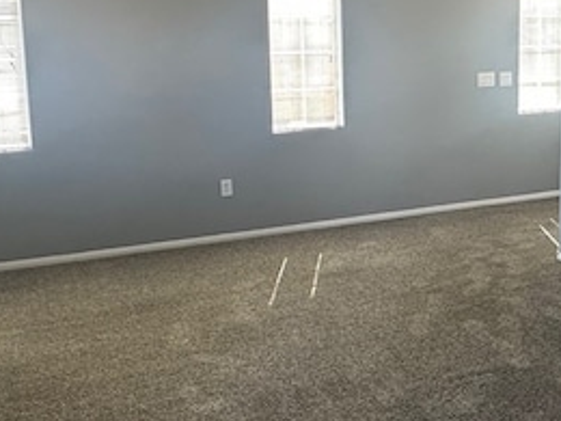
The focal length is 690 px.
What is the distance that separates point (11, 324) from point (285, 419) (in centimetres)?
191

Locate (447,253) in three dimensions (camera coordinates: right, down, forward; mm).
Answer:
(1187, 295, 4772)

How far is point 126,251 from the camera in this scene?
5225 millimetres

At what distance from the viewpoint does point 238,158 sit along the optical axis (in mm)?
5286

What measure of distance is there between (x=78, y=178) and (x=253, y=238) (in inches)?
51.7

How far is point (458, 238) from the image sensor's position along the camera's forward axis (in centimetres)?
507

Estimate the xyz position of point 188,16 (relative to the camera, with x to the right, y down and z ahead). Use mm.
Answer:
(-633, -1397, 4933)

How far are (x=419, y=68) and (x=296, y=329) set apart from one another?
266 cm

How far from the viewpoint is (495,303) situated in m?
3.90

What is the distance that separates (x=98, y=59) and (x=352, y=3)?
1904 millimetres

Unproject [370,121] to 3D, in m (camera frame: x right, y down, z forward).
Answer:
(0.74, -0.72, 5.47)

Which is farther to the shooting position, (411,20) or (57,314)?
(411,20)

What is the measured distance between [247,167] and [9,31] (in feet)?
6.01

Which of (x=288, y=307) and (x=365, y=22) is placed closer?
(x=288, y=307)

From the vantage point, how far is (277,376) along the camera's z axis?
10.9ft

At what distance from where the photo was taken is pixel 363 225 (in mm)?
5546

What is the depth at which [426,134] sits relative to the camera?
561cm

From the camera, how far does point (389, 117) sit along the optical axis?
550 centimetres

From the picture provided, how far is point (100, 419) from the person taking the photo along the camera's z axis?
3120mm

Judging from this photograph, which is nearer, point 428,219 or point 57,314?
point 57,314

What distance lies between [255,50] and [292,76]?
361 mm
